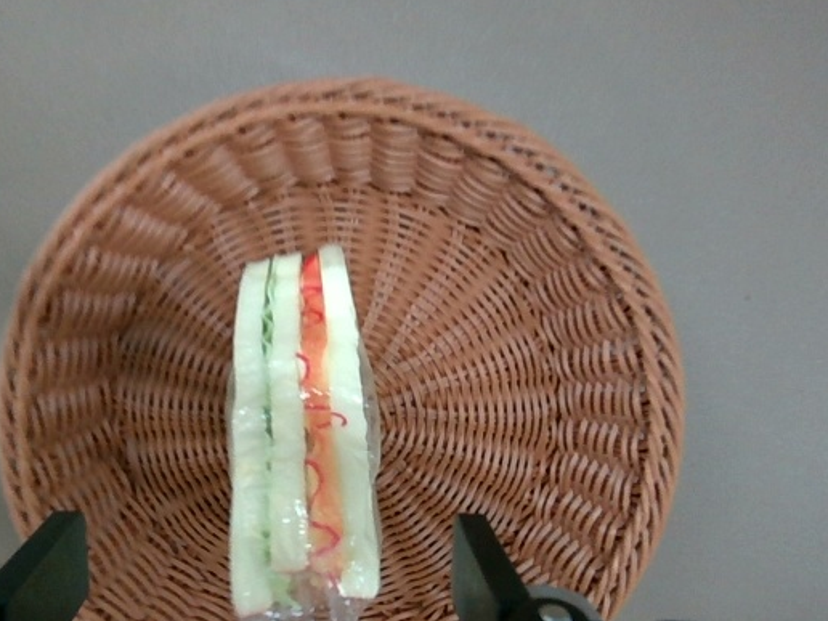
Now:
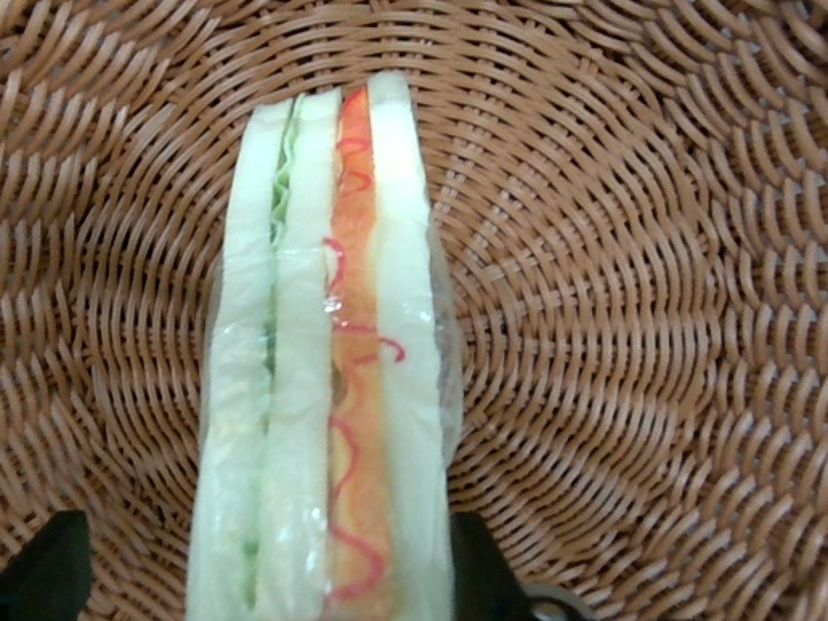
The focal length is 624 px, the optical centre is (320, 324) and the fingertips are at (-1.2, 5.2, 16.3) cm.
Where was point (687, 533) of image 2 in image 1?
[545, 538]
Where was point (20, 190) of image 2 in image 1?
[88, 319]
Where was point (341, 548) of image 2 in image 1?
[315, 529]
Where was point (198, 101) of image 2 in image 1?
[206, 257]
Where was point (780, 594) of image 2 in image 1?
[595, 570]
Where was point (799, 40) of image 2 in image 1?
[565, 234]
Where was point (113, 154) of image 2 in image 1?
[146, 291]
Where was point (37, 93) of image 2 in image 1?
[105, 259]
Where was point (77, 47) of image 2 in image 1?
[133, 230]
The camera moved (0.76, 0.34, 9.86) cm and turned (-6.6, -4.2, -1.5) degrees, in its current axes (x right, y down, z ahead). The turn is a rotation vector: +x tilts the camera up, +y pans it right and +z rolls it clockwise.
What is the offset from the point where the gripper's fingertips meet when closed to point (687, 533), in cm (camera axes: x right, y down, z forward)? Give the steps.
In image 1: (545, 538)
Lens distortion: small
Without the rotation = (545, 538) rotated by (6.6, 4.2, 1.5) degrees = (585, 472)
Shift in x = 585 - 687 = -102 px
Pixels from centre = 585 - 320 = 265 px
Depth = (focal length * move right - pixels from centre * move ahead) / shift = (624 * 0.76 - 265 * 9.86) / (-102) = (474.24 - 2612.9) / (-102) = -2138.66 / (-102) = 21.0 cm
Right of the camera ≈ 12.5 cm
Down from the camera ≈ 7.1 cm
From the fingertips = (right, down, depth) - fingertips = (12.5, 7.1, 21.0) - (-1.2, 5.2, 16.3) = (13.7, 1.9, 4.7) cm
Would closing now pinch that exact spot? no
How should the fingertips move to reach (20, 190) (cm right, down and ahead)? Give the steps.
In image 1: (88, 319)
Lens distortion: small
Without the rotation = (88, 319) rotated by (6.6, 4.2, 1.5) degrees = (138, 242)
Shift in x = 138 - 20 = 118 px
Pixels from centre = 138 - 320 = -182 px
Depth = (focal length * move right - pixels from centre * move ahead) / shift = (624 * 0.76 - (-182) * 9.86) / 118 = (474.24 - (-1794.52)) / 118 = 2268.76 / 118 = 19.2 cm
Right of the camera = (x - centre x) * depth / focal length = (20 - 320) * 19.2 / 624 = -9.2 cm
Down from the camera = (y - centre y) * depth / focal length = (190 - 324) * 19.2 / 624 = -4.1 cm
From the fingertips = (right, down, depth) - fingertips = (-9.2, -4.1, 19.2) - (-1.2, 5.2, 16.3) = (-8.0, -9.3, 2.9) cm
Would closing now pinch that exact spot? no
